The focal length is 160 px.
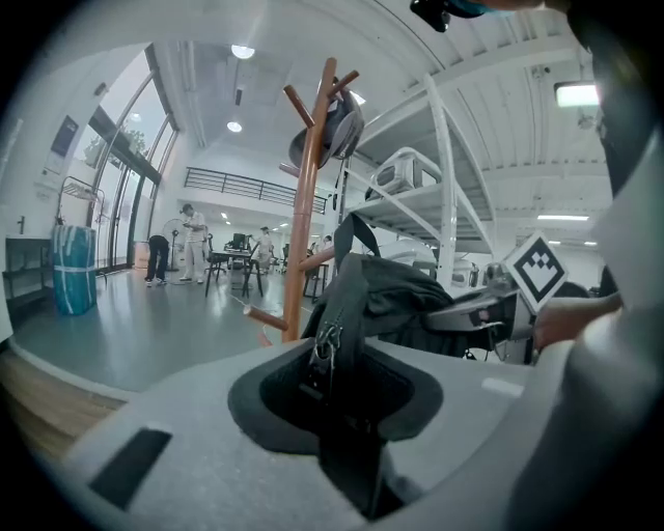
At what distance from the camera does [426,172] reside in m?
0.571

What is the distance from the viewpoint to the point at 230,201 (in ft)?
15.810

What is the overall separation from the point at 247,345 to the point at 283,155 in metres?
6.512

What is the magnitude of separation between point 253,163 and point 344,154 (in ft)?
21.068

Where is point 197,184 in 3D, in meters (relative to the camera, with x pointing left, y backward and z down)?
(4.679, -4.133, -2.750)

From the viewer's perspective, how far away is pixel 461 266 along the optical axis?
111.1 cm

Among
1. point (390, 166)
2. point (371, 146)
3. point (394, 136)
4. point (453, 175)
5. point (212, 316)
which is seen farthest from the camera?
point (212, 316)

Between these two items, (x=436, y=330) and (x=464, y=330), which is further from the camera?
(x=436, y=330)

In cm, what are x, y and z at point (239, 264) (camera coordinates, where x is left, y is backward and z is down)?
(195.4, -302.7, 4.7)

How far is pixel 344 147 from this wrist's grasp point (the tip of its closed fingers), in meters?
0.377

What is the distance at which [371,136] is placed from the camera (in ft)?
2.403

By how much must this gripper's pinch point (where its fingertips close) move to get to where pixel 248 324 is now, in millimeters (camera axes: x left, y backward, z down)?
(987, -1537, 668)

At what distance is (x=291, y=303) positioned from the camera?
26.6cm

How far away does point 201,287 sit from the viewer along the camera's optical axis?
2.498m

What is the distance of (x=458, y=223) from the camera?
66.2 cm

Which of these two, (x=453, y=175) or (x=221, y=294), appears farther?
(x=221, y=294)

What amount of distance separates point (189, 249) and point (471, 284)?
179.98 inches

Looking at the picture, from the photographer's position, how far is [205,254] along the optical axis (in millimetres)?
2907

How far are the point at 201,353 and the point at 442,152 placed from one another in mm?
1911

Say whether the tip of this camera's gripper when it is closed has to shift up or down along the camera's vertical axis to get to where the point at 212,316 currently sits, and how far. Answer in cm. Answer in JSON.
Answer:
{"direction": "down", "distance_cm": 61.6}

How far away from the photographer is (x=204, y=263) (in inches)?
113.66

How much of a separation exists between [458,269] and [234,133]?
22.310 ft

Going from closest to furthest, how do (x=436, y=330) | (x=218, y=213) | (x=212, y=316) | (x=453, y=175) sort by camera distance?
1. (x=436, y=330)
2. (x=453, y=175)
3. (x=212, y=316)
4. (x=218, y=213)

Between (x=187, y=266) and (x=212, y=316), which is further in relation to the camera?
(x=187, y=266)

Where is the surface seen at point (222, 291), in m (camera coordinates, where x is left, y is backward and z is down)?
(2.003, -2.513, 0.536)

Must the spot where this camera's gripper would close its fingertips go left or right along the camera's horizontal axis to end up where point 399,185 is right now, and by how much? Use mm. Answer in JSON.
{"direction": "right", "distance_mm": 258}

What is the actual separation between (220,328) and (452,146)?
244.8cm
